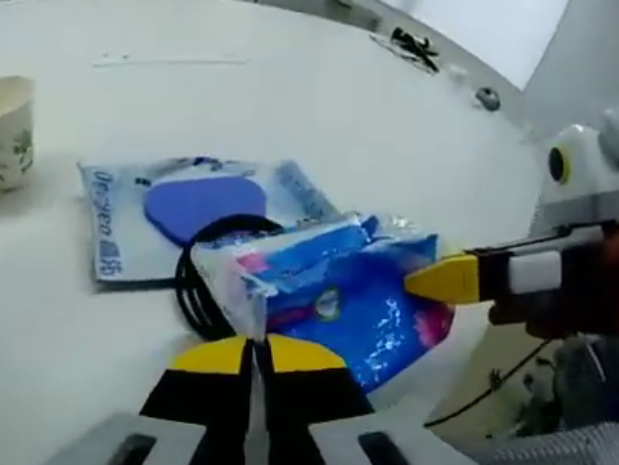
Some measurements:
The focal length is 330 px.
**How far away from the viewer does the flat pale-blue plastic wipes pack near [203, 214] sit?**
25.9 cm.

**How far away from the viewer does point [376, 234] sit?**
20.4 cm.

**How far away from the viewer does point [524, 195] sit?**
69.9 cm.

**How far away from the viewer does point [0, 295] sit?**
14.5 cm.

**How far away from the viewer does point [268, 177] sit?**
32.9 cm.

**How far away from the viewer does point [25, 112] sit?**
16.2 cm.

